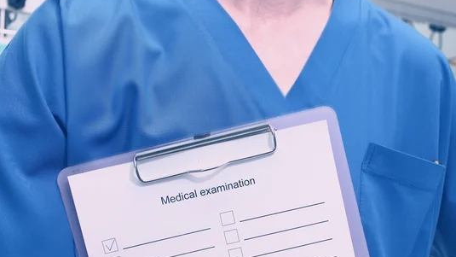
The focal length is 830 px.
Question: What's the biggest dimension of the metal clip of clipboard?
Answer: 4.4 inches

